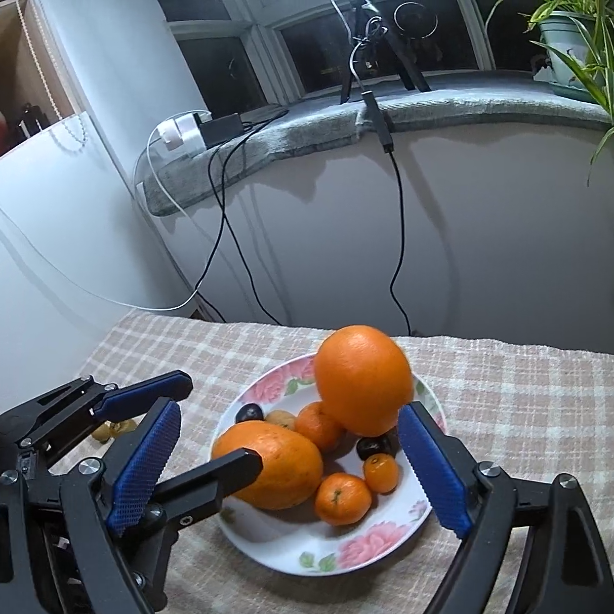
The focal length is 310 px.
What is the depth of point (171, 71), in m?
0.532
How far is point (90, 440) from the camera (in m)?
0.328
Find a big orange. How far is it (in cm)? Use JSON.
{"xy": [364, 380], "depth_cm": 18.1}
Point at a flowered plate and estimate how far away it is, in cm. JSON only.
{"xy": [288, 540], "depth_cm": 17.1}
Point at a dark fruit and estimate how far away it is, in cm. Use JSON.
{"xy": [252, 412], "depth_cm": 23.6}
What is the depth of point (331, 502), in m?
0.168
